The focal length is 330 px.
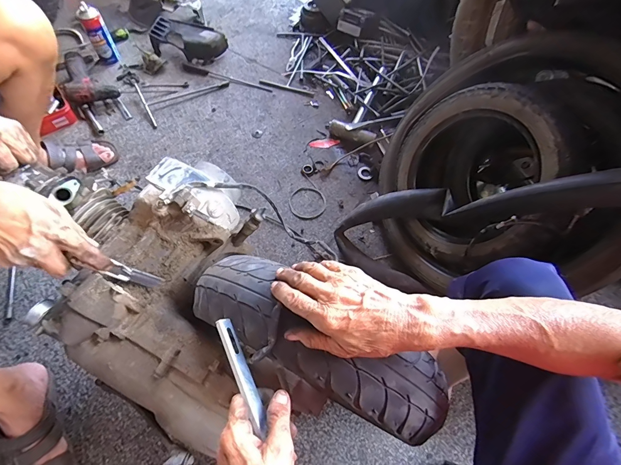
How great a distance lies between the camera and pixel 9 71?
61.2 cm

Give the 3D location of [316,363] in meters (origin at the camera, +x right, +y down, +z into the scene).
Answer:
(0.007, 0.138, 0.347)

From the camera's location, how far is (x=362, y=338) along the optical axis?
1.015ft

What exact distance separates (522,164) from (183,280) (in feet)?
2.994

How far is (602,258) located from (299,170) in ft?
2.340

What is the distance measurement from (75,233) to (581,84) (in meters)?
0.861

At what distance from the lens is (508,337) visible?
304 mm

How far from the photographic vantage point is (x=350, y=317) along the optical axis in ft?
1.019

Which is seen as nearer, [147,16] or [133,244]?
[133,244]

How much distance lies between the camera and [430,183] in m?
0.821

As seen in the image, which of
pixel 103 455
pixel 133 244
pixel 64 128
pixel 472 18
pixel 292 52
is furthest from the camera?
pixel 292 52

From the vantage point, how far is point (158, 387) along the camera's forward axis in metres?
0.441

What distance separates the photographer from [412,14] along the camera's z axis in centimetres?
123.7

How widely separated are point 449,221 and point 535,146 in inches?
8.39

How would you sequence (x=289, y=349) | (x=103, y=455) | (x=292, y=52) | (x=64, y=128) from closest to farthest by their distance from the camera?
(x=289, y=349), (x=103, y=455), (x=64, y=128), (x=292, y=52)

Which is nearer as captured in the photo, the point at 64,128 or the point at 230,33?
the point at 64,128

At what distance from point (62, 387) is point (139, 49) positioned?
1131 millimetres

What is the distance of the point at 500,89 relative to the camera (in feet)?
2.119

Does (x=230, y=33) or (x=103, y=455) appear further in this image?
(x=230, y=33)

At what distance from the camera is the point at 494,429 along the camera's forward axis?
0.392m

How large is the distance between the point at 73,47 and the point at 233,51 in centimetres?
55.8

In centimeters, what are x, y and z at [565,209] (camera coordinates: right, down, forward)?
(41.9, -3.9, 54.4)

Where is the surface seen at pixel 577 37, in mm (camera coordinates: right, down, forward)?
(471, -344, 583)
